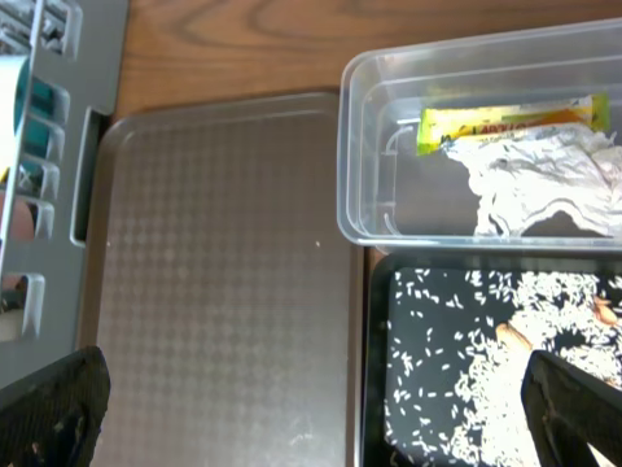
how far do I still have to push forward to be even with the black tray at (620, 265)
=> 7.8 inches
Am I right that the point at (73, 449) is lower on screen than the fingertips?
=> yes
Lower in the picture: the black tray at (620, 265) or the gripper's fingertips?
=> the gripper's fingertips
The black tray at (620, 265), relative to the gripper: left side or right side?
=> right
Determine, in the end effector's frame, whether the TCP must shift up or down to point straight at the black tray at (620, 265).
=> down
